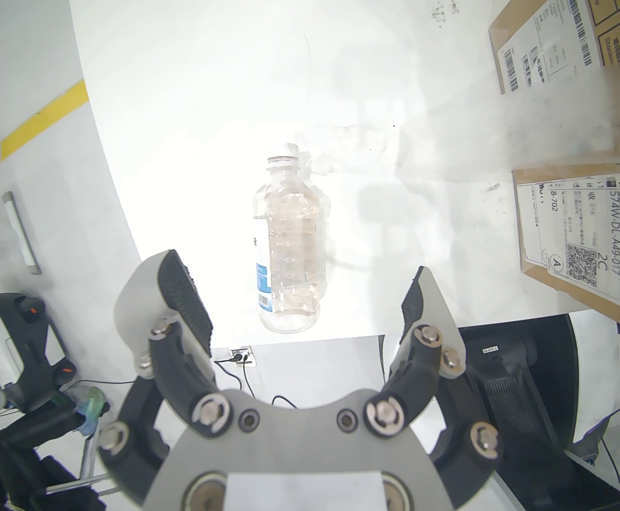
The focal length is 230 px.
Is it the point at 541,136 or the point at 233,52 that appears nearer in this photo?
the point at 541,136

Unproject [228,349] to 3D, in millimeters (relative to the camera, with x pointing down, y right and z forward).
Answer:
(427, -338, 1063)

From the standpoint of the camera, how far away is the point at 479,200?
225mm

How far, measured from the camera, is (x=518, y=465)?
1.587 feet

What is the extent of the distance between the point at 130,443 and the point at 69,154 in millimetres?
1474

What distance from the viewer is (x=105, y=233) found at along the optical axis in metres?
1.054

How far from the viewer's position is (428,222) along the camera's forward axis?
24.1 cm

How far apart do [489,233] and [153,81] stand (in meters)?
0.407

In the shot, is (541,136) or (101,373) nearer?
(541,136)

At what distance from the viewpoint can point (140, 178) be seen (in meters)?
0.288

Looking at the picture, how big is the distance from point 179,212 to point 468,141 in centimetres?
32.8

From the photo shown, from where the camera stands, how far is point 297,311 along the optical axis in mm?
240

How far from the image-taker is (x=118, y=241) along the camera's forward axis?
1051mm

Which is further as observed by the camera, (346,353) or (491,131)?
(346,353)

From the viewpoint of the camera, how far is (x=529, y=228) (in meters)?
0.203

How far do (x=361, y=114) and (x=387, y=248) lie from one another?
14.0cm

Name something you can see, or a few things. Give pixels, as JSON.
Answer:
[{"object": "clear plastic bottle", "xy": [290, 242]}]

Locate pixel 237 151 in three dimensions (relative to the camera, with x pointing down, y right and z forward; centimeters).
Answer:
(-11.9, -7.2, 25.7)
